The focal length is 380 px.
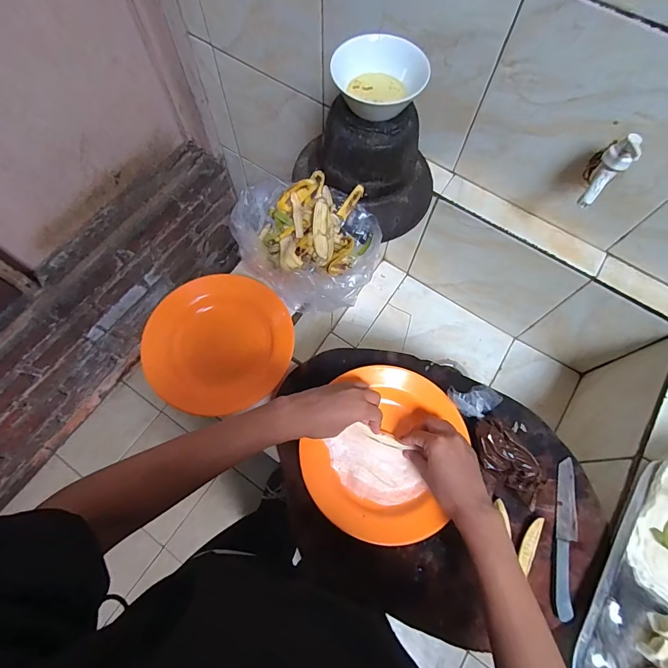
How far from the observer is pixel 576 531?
1.574 ft

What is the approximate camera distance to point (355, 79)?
53.8 cm

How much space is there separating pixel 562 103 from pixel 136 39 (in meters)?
0.886

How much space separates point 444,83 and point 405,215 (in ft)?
0.655

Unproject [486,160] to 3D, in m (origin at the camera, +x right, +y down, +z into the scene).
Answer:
(0.259, -0.295, 0.650)

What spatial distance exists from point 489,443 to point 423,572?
176 millimetres

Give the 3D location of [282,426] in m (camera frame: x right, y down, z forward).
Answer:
(-0.053, 0.094, 0.392)

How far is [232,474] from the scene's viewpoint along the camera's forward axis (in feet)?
4.075

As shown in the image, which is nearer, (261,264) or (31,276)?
(261,264)

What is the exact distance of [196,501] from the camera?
3.926ft

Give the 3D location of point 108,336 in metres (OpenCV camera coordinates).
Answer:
(-0.687, 0.008, 1.170)

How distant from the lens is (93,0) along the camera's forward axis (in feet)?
2.474

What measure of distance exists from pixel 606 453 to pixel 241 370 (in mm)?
590

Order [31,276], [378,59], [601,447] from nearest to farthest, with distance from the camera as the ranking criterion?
[378,59] → [601,447] → [31,276]

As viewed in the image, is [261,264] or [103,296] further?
[103,296]

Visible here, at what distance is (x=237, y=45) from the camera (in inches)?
30.79

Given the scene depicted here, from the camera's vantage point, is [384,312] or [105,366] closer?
[384,312]

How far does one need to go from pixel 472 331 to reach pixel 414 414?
0.454m

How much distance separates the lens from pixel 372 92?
0.541 m

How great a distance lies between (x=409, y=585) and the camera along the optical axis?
457 mm

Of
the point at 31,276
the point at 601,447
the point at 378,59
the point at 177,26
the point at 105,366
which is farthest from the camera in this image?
the point at 105,366

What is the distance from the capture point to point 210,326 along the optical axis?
576 millimetres

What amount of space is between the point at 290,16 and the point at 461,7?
317 millimetres
